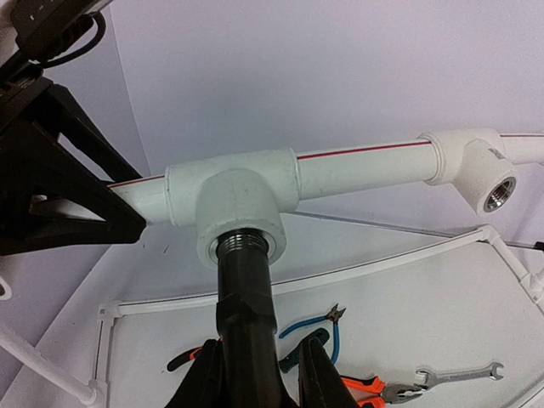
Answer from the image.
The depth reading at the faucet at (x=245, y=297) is 87 millimeters.
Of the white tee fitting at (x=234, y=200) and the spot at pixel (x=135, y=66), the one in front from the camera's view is the white tee fitting at (x=234, y=200).
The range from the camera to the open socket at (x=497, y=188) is 134 millimeters.
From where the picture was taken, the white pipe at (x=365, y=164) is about 141 millimeters away.
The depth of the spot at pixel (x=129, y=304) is 507 millimeters.
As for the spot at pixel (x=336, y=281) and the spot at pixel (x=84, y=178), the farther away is the spot at pixel (x=336, y=281).
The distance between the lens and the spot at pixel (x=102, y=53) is 538 millimeters.
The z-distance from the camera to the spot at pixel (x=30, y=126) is 88 millimeters.
